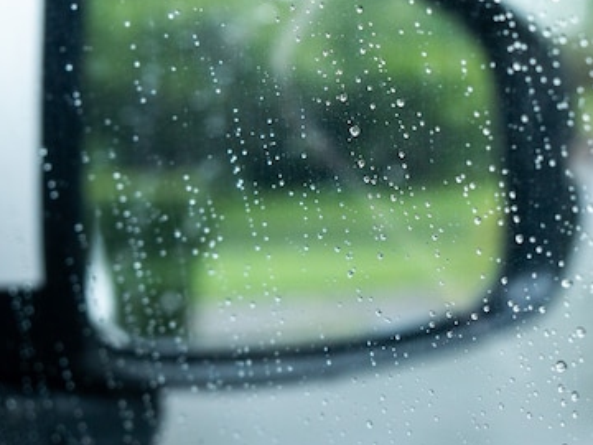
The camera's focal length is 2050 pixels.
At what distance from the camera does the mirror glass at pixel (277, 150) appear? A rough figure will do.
78 centimetres
